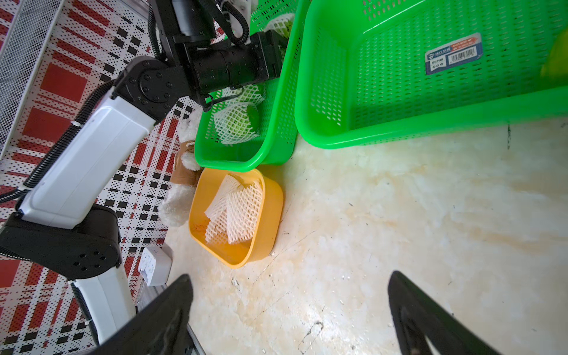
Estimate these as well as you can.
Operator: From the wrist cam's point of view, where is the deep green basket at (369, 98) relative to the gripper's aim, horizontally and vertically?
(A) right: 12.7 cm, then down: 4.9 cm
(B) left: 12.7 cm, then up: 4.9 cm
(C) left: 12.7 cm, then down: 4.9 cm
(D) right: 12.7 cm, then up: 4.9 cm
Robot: D
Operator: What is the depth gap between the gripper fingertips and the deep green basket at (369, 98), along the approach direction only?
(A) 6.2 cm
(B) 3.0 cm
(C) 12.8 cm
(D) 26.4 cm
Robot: D
